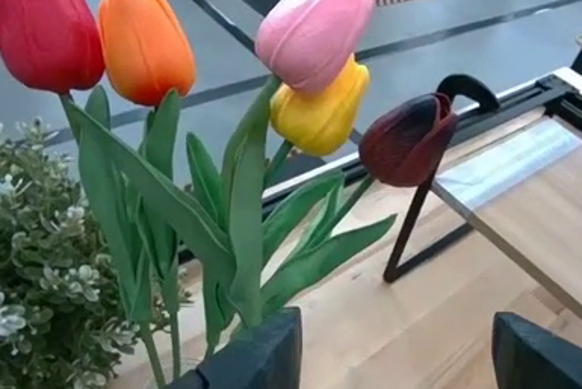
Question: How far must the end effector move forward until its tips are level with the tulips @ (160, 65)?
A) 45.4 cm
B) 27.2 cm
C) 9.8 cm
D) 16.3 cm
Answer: C

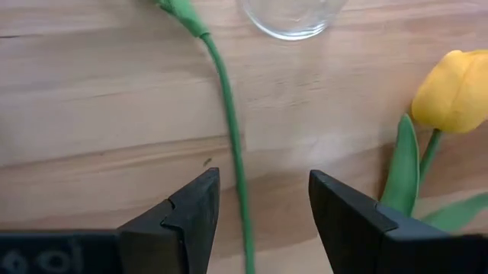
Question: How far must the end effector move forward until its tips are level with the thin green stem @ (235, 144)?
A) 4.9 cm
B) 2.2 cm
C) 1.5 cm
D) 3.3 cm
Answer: D

